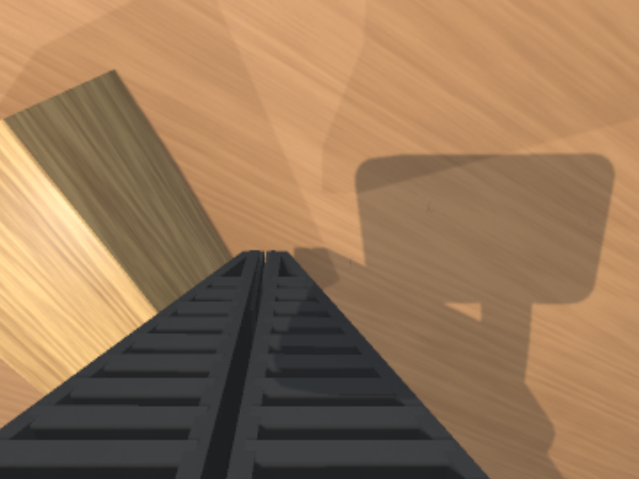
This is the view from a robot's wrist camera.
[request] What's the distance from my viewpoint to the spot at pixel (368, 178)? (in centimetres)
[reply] 13.2 cm
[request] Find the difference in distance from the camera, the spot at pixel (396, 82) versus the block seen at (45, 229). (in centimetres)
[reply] 3.0 cm
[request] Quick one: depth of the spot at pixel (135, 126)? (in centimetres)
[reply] 11.5 cm
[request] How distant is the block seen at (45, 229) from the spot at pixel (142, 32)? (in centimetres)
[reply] 6.0 cm
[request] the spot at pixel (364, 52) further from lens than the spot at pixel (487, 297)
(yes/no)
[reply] No
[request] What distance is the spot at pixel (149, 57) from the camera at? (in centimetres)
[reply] 11.2 cm
